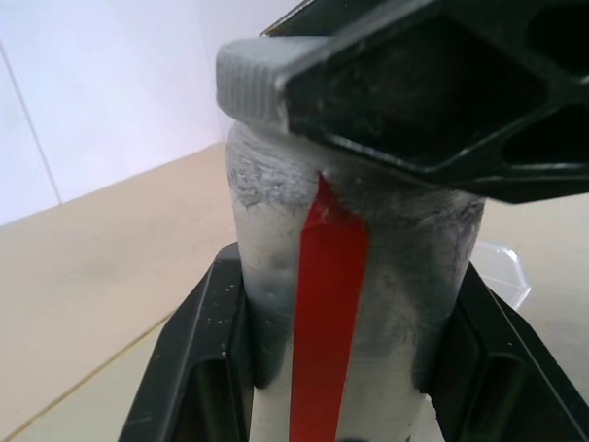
[request] Between the point at x=348, y=284 and the point at x=230, y=267, what's the distance in centimeters? Leave out the unit.
[reply] 2.6
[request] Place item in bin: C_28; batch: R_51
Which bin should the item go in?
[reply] C_28
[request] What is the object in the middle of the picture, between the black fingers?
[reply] A whitish-grey object with a red stripe
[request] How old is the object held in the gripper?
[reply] Can't tell from the photo
[request] Estimate the extra distance from the camera to the point at x=28, y=76 compared with the point at x=252, y=374. In centimeters, please. Leave out the unit.
[reply] 41.4
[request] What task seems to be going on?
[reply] A gripper seems to be grasping or holding an object above a table.
